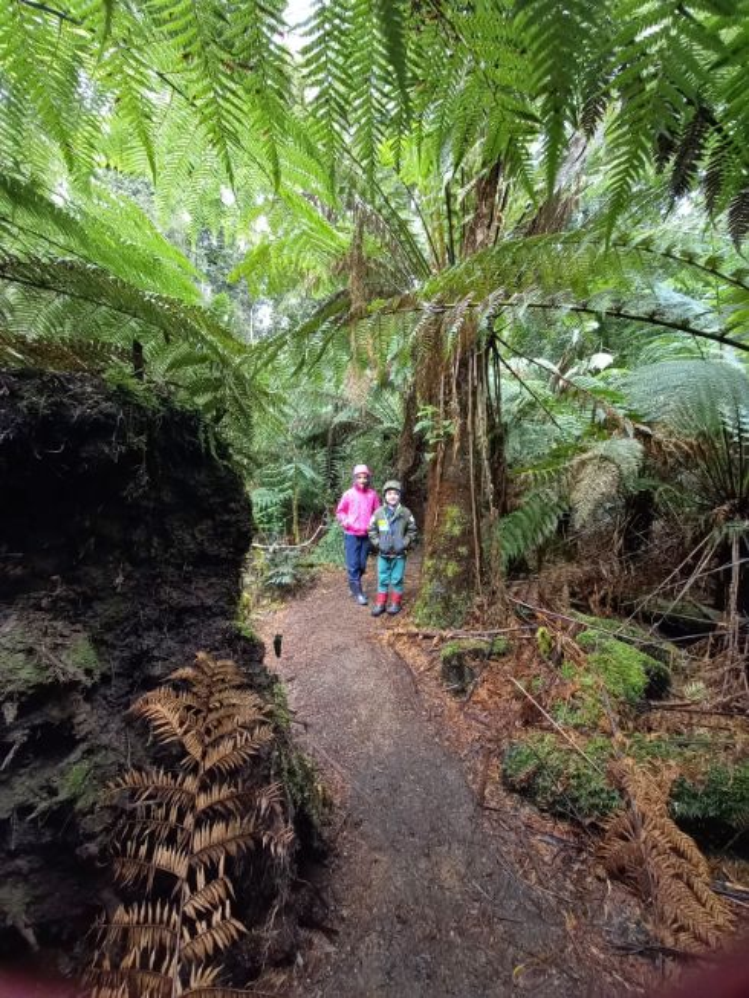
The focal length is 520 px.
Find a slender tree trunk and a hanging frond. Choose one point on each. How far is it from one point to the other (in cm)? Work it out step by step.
Slender tree trunk: pixel (471, 428), depth ≈ 416.4 cm
Hanging frond: pixel (662, 864), depth ≈ 201.7 cm
Difference in the image plane ≈ 199.7 cm
Depth difference = 416.4 - 201.7 = 214.7 cm
Total distance = sqrt(difference in the image plane^2 + depth difference^2) = sqrt(199.7^2 + 214.7^2) = 293.2 cm
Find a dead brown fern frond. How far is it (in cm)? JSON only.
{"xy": [187, 838], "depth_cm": 159.2}
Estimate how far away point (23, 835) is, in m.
1.479
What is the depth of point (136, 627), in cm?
194.7
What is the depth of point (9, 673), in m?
1.555
